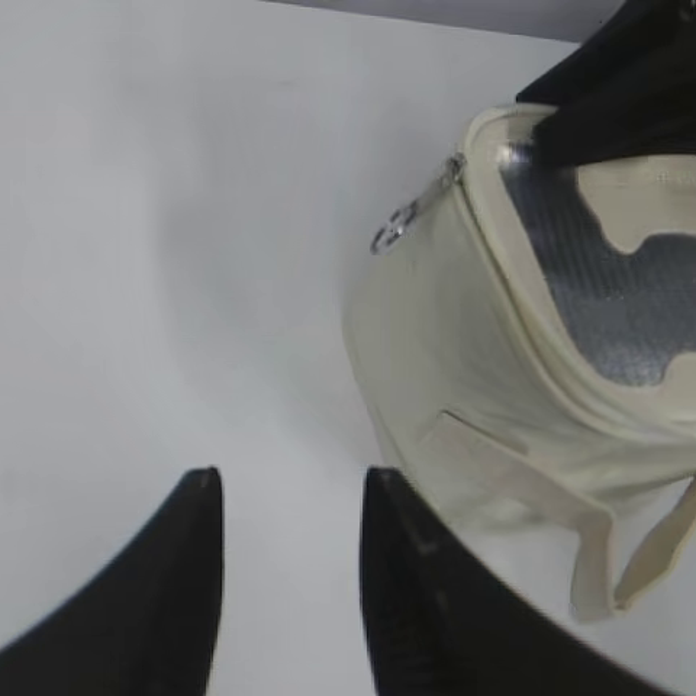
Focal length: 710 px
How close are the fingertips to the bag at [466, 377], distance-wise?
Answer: 17.5 cm.
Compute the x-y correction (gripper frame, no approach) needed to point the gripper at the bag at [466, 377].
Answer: 7.0 cm right and 4.4 cm down.
